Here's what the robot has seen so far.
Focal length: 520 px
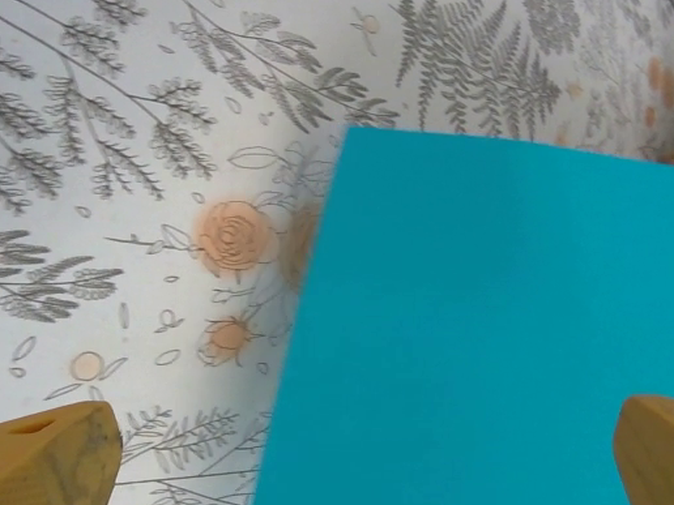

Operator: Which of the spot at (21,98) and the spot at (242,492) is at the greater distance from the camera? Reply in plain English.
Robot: Farther: the spot at (242,492)
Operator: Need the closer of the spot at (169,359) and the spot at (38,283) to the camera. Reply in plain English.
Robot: The spot at (38,283), it seems.
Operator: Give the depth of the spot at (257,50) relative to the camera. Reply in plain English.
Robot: That's 19.4 centimeters.
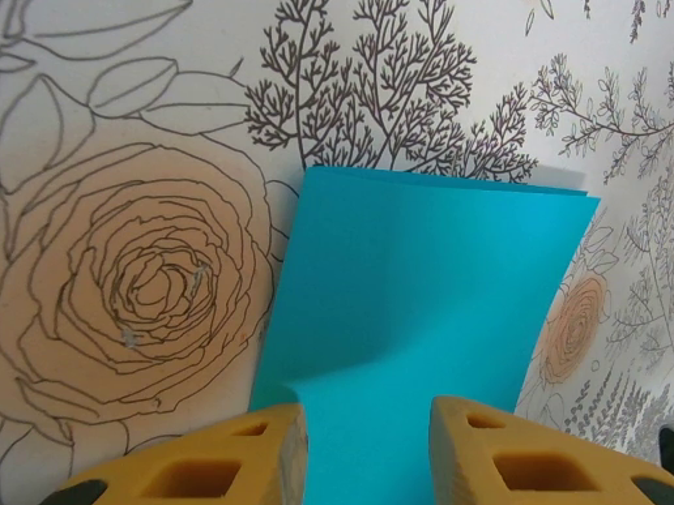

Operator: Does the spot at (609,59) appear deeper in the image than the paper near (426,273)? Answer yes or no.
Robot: yes
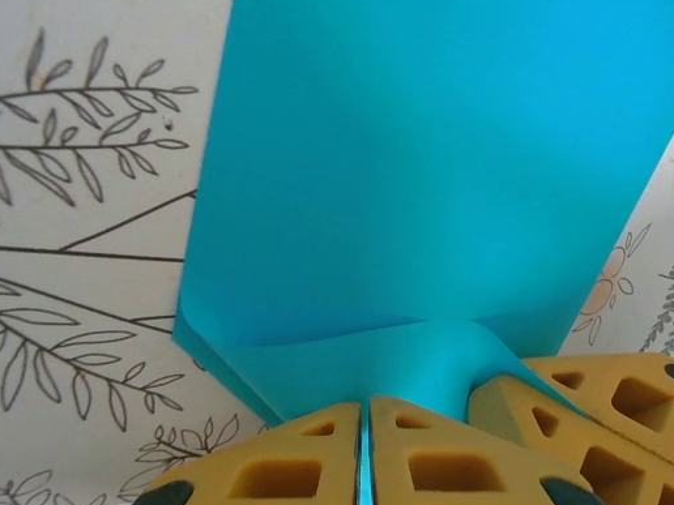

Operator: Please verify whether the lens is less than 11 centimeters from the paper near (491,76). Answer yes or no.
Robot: yes
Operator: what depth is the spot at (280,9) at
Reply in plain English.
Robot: Roughly 6.2 centimeters.
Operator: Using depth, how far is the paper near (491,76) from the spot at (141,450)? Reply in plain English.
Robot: roughly 8.2 centimeters
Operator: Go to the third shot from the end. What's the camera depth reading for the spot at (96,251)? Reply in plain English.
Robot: It's about 16.5 centimeters away.
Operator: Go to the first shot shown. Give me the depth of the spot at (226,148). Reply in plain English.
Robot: Approximately 18.9 centimeters.
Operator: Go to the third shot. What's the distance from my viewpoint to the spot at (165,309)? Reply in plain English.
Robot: Close to 7.3 centimeters.
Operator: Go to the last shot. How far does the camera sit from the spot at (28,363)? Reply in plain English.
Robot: It's about 6.7 centimeters away.
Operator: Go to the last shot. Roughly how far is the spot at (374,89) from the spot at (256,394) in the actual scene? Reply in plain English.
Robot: The distance is about 5.4 centimeters.
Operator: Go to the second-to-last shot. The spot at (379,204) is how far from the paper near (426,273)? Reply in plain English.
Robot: My estimate is 2.1 centimeters.
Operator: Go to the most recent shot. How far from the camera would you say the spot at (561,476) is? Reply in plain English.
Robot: Close to 6.3 centimeters.
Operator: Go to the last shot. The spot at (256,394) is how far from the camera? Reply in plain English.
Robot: About 8.9 centimeters from the camera.
